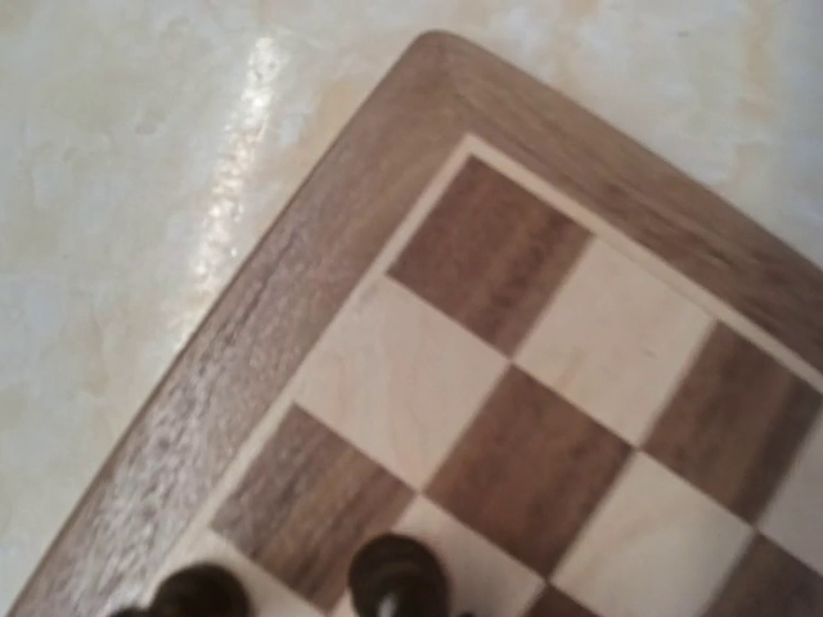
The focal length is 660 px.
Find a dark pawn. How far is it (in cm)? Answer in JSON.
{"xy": [395, 575], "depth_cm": 10.7}
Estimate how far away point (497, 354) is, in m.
0.12
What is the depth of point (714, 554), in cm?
11.7
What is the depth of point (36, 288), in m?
0.16
